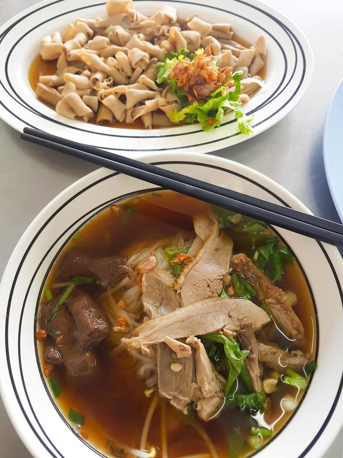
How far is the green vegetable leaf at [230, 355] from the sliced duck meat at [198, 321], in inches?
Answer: 1.1 in
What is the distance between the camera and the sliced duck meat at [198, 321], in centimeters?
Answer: 30.8 cm
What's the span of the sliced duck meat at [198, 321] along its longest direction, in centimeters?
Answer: 8.8 cm
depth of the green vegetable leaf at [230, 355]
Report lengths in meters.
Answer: 0.298 m
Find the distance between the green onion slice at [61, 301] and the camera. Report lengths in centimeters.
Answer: 32.1 cm
